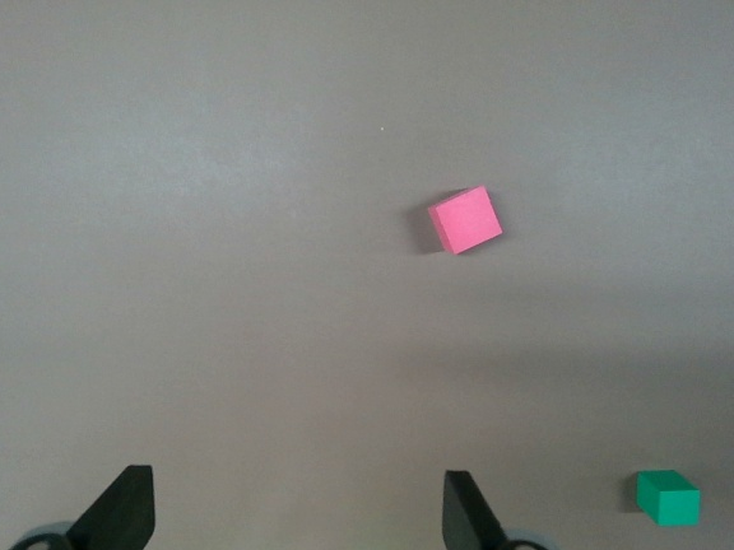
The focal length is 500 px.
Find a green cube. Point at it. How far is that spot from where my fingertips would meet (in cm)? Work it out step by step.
Where the fingertips would meet: at (299, 497), depth ≈ 16.4 cm
Green cube: at (667, 495), depth ≈ 62.6 cm
Forward = object depth - fingertip depth = 62.6 - 16.4 = 46.2 cm
Right of the fingertips ≈ 44.1 cm
Down from the fingertips ≈ 17.4 cm
Distance = sqrt(forward^2 + right^2 + down^2) = sqrt(46.2^2 + 44.1^2 + 17.4^2) = 66.2 cm
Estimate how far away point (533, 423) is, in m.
0.667
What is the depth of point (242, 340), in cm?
66.5
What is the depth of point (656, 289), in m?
0.624
